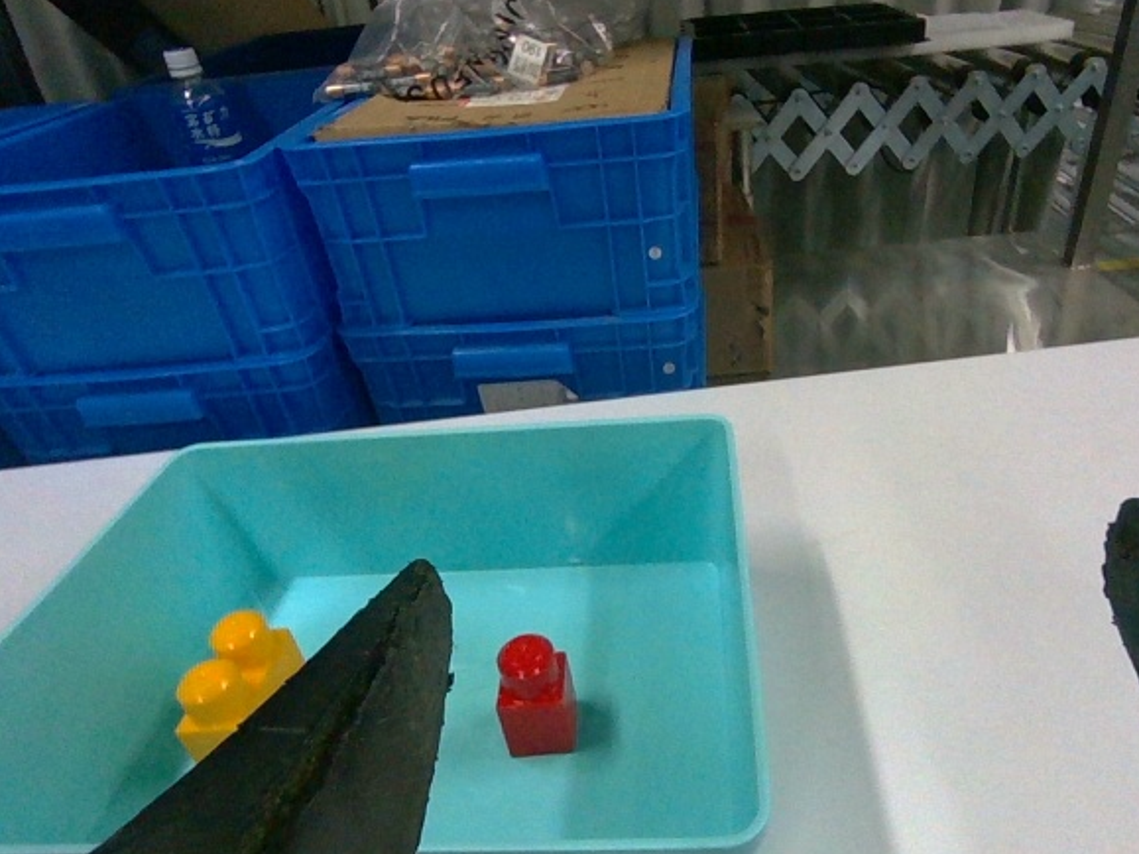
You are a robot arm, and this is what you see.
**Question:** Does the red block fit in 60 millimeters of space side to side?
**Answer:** Yes.

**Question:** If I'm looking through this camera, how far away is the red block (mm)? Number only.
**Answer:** 360

